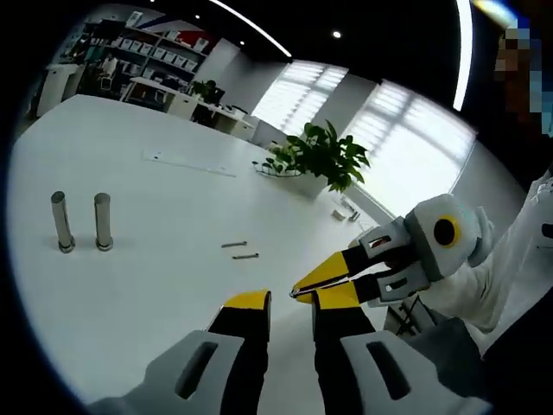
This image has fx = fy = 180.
How far does the camera sit from point (333, 278)? Give it in centimeters. Round it.

13 cm or so.

Tell me the depth offset from point (212, 282) to point (198, 79). Give it in centimeters. Round it.

I'd say 316 cm.

From where the camera sits, does point (230, 260) lie nearer than point (193, 304)? Reply YES or NO.

NO

